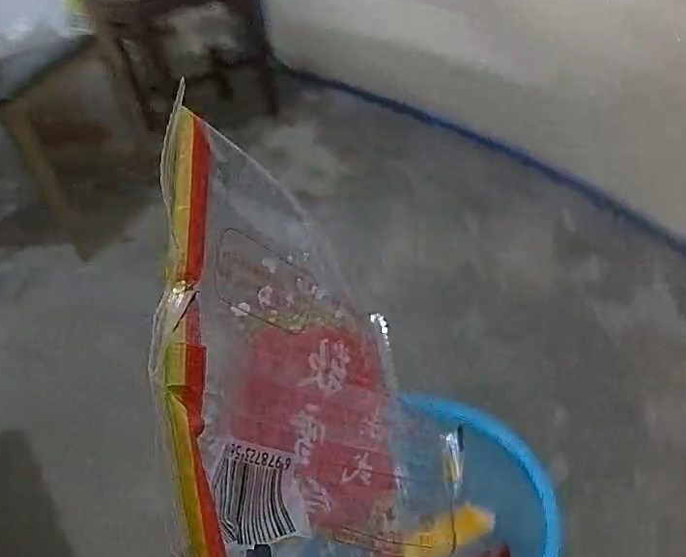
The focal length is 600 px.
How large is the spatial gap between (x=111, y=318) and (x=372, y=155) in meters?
0.646

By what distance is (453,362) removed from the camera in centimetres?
80.2

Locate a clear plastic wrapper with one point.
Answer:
(267,387)

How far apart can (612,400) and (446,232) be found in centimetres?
42.6

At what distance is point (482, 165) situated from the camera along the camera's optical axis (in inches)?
47.63

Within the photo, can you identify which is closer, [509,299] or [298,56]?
[509,299]

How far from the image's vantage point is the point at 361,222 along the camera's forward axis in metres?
1.084

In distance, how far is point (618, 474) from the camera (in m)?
0.638

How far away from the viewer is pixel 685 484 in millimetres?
616

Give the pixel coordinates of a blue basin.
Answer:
[518,542]

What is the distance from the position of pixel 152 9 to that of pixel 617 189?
1.008 metres

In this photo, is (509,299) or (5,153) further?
(5,153)

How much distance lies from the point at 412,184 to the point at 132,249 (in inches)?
22.14

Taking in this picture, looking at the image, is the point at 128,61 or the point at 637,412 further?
the point at 128,61

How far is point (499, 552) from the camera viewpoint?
45.8 centimetres

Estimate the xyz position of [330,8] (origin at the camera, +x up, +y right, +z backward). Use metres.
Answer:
(0.711, -0.002, -1.447)

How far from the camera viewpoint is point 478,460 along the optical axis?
494 mm

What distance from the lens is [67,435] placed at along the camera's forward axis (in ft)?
2.540

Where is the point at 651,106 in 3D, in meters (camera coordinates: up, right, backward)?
(0.323, 0.536, -0.908)
